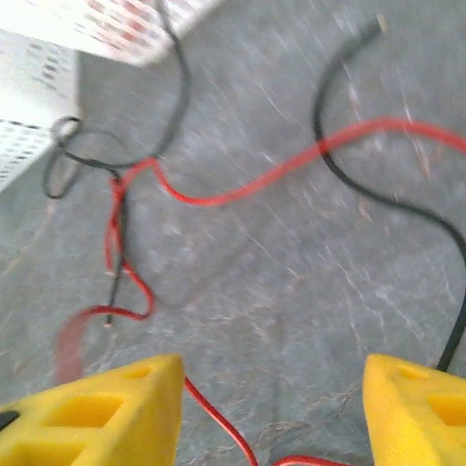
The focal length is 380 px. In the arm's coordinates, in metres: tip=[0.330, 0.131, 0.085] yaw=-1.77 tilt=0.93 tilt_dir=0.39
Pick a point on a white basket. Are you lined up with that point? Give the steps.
White basket: pixel (17, 80)
Where the gripper would land if it went straight down: (383, 358)
Error right in the picture ≈ -0.240 m
Error up in the picture ≈ 0.195 m
Picture right, in the arm's axes = (cos(yaw), sin(yaw)) = (cos(-1.77), sin(-1.77)) = (-0.198, -0.980)
Picture up, in the arm's axes = (-sin(yaw), cos(yaw)) = (0.980, -0.198)
Move = error right * picture right + error up * picture up = -0.240 * (-0.198, -0.980) + 0.195 * (0.980, -0.198) = (0.239, 0.197) m
New position = tip + move = (0.330, 0.131) + (0.239, 0.197) = (0.569, 0.328) m
Distance to move = sqrt(0.239^2 + 0.197^2) = 0.310 m
Lined up (within 0.02 m)? 0.310 >= 0.02, so no
